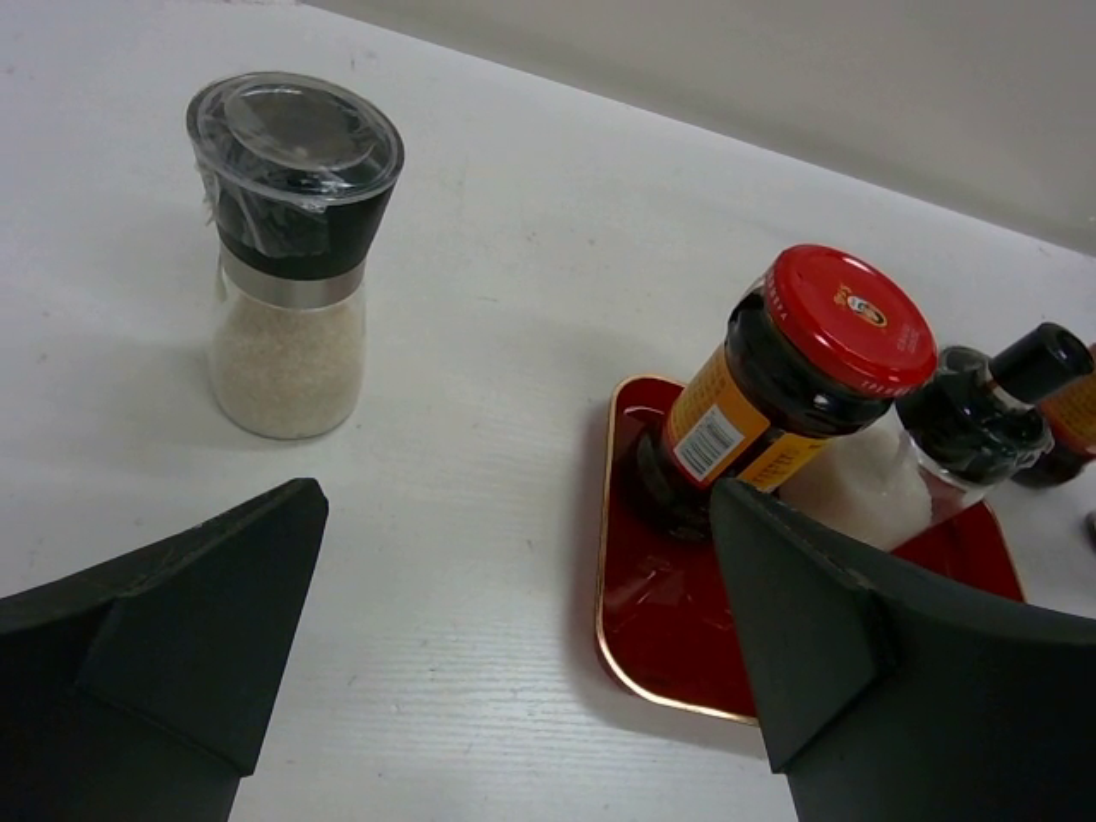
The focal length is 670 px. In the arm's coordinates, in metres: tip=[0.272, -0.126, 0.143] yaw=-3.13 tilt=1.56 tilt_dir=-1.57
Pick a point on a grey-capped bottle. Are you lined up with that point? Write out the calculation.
Grey-capped bottle: at (291, 257)
Spot straight below the gripper: (402, 676)
Error right in the image ≈ -0.066 m
Error up in the image ≈ 0.089 m
Image right, in the arm's axes = (cos(yaw), sin(yaw)) = (cos(-3.13), sin(-3.13)) = (-1.000, -0.012)
Image up, in the arm's axes = (-sin(yaw), cos(yaw)) = (0.012, -1.000)
Move = error right × image right + error up × image up = -0.066 × (-1.000, -0.012) + 0.089 × (0.012, -1.000) = (0.067, -0.088) m
Target = tip + move = (0.272, -0.126) + (0.067, -0.088) = (0.339, -0.214) m
Length of the move = √(0.067² + (-0.088)²) = 0.111 m
Lined up (within 0.02 m)? 0.111 ≥ 0.02, so no
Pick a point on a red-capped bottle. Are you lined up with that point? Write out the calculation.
Red-capped bottle: at (807, 369)
Spot straight below the gripper: (402, 676)
Error right in the image ≈ 0.101 m
Error up in the image ≈ 0.071 m
Image right, in the arm's axes = (cos(yaw), sin(yaw)) = (cos(-3.13), sin(-3.13)) = (-1.000, -0.012)
Image up, in the arm's axes = (-sin(yaw), cos(yaw)) = (0.012, -1.000)
Move = error right × image right + error up × image up = 0.101 × (-1.000, -0.012) + 0.071 × (0.012, -1.000) = (-0.100, -0.072) m
Target = tip + move = (0.272, -0.126) + (-0.100, -0.072) = (0.172, -0.198) m
Length of the move = √((-0.100)² + (-0.072)²) = 0.123 m
Lined up (within 0.02 m)? 0.123 ≥ 0.02, so no
